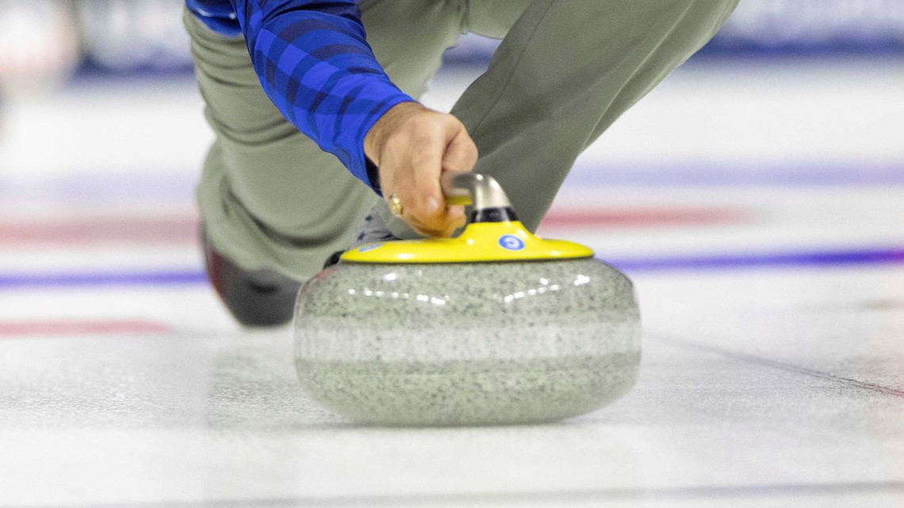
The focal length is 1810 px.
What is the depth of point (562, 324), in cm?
143.7
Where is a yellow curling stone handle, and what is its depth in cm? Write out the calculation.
Position in the image: (476, 237)
Edges: (342, 257), (591, 250)
Span in pixels = sqrt((591 - 342)^2 + (257 - 250)^2) = 249 px
Physical span ≈ 20.1 cm
Distance = focal length * physical span / span in pixels = 1810 * 20.1 / 249 = 146.1 cm
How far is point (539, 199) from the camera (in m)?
1.849
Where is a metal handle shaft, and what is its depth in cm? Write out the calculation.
Position in the image: (473, 190)
Edges: (439, 181), (511, 204)
Span in pixels = sqrt((511 - 439)^2 + (204 - 181)^2) = 76 px
Physical span ≈ 6.0 cm
Distance = focal length * physical span / span in pixels = 1810 * 6.0 / 76 = 142.9 cm
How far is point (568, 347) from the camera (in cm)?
144.5
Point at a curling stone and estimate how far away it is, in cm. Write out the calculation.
Position in the image: (469, 325)
Edges: (295, 333), (639, 319)
Span in pixels = sqrt((639 - 295)^2 + (333 - 319)^2) = 344 px
Physical span ≈ 27.6 cm
Distance = focal length * physical span / span in pixels = 1810 * 27.6 / 344 = 145.2 cm
